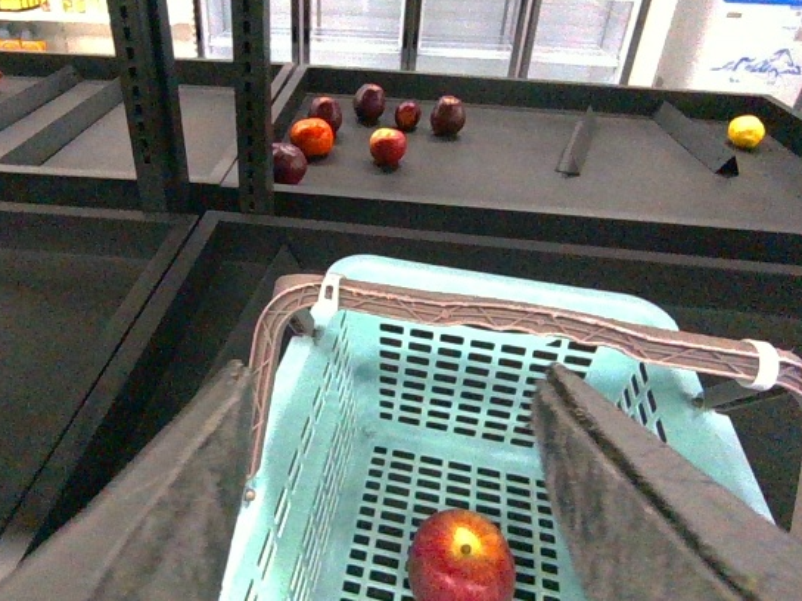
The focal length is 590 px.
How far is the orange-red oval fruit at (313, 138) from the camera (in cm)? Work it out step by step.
Physical span: about 8.4 cm
Edge pixels: (291, 138), (332, 138)
Span in the image = 332 - 291 = 41 px
Depth = focal length * physical span / span in the image = 590 * 8.4 / 41 = 120.9 cm
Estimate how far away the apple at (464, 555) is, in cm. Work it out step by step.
Physical span: about 7.5 cm
Edge pixels: (409, 555), (510, 555)
Span in the image = 510 - 409 = 101 px
Depth = focal length * physical span / span in the image = 590 * 7.5 / 101 = 43.8 cm
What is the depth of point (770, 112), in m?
1.410
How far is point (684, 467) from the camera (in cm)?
7.3
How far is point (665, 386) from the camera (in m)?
0.424
